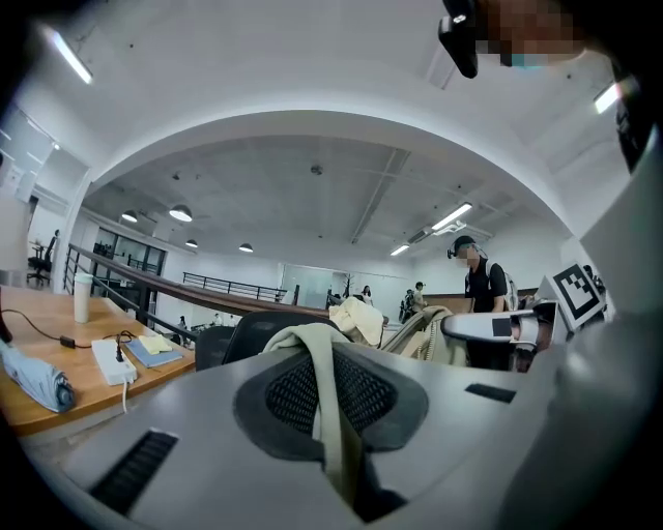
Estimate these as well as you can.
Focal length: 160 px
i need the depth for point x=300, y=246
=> 221.6 in
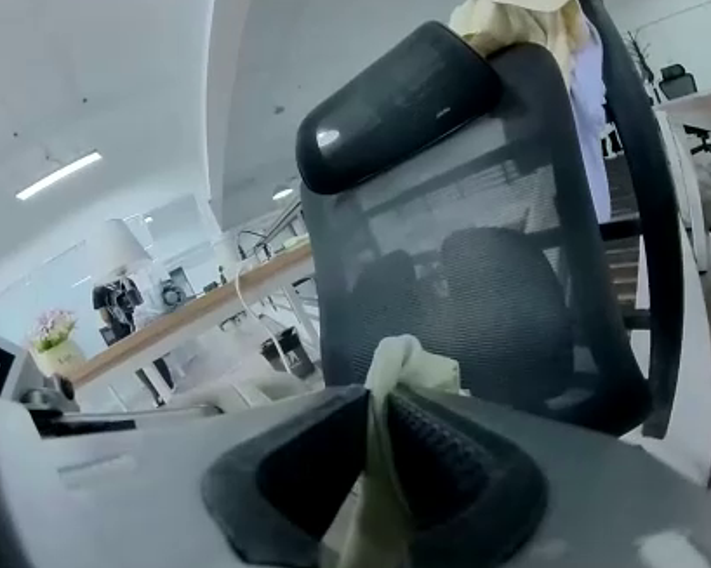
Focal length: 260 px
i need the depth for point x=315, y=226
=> 19.9 in
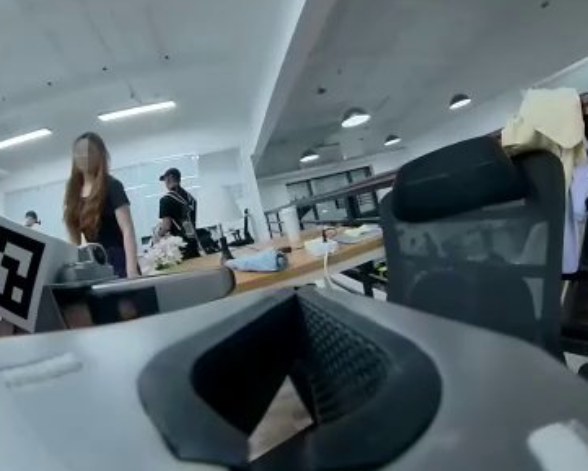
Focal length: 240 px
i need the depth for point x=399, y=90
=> 194.3 in
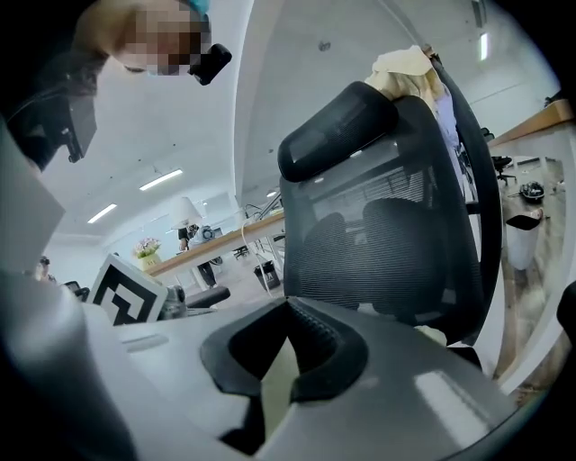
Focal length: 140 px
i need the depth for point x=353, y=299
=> 9.9 in
